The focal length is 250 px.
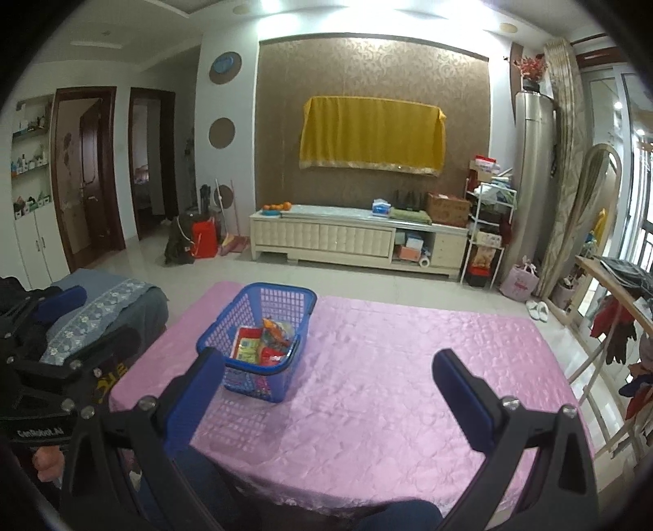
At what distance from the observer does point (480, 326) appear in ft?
2.04

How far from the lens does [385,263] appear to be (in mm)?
1811

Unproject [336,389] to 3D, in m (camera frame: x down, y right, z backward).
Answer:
(0.217, 0.016, -0.451)

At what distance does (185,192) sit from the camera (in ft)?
9.65

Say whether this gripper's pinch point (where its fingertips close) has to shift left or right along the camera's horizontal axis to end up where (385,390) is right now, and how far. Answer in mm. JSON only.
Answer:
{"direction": "right", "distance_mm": 114}

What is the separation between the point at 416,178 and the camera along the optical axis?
1.79m

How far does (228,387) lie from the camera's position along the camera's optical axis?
0.42 metres

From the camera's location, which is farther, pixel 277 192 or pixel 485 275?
pixel 277 192

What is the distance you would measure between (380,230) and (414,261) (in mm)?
355

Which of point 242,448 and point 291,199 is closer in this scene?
point 242,448

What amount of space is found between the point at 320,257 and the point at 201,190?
1260 mm

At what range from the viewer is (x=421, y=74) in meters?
1.37

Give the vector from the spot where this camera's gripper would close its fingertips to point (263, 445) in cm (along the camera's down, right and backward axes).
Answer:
(23.8, -10.7, -20.4)

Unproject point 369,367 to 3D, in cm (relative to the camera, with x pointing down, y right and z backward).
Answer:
(19.2, 9.0, -50.5)

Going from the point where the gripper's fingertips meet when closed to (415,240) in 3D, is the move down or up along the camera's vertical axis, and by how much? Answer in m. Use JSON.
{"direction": "up", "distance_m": 0.304}

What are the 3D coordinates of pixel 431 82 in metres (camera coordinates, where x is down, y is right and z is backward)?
(-1.538, 0.818, -1.388)

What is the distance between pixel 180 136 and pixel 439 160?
10.469ft

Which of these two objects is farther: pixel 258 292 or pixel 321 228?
pixel 321 228

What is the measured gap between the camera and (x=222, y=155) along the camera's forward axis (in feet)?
6.23

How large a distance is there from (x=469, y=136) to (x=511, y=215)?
722 mm

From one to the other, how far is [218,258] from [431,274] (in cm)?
175.2

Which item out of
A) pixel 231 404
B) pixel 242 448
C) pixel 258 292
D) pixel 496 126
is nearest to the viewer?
pixel 242 448

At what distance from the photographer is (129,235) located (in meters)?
2.26

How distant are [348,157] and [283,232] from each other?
2.479 feet

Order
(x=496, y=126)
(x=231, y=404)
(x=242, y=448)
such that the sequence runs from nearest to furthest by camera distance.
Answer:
(x=242, y=448) → (x=231, y=404) → (x=496, y=126)

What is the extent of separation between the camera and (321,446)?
1.117 ft

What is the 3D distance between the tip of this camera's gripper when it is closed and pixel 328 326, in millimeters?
509
